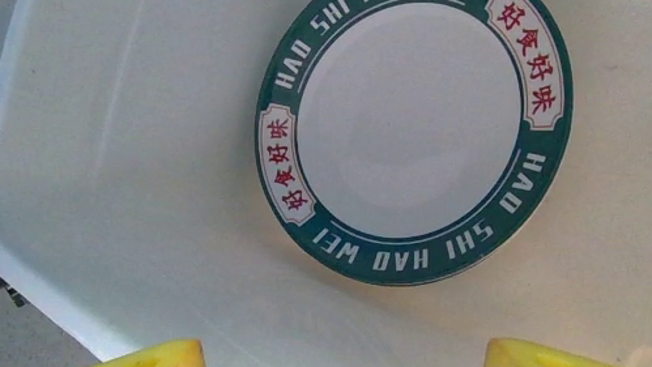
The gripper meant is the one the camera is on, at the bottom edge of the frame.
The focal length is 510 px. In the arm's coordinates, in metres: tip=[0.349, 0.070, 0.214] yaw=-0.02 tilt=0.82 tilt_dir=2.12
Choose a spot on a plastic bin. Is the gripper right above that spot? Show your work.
Plastic bin: pixel (123, 216)
Where the gripper would land: (539, 307)
Gap right in the image ≈ -0.178 m
Gap up in the image ≈ 0.048 m
Image right, in the arm's axes = (cos(yaw), sin(yaw)) = (cos(-0.02), sin(-0.02)) = (1.000, -0.020)
Image up, in the arm's axes = (-sin(yaw), cos(yaw)) = (0.020, 1.000)
Move = gap right × image right + gap up × image up = -0.178 × (1.000, -0.020) + 0.048 × (0.020, 1.000) = (-0.177, 0.052) m
New position = tip + move = (0.349, 0.070) + (-0.177, 0.052) = (0.172, 0.122) m
Distance to move = √((-0.177)² + 0.052²) = 0.184 m
Lined up (within 0.02 m)? 0.184 ≥ 0.02, so no
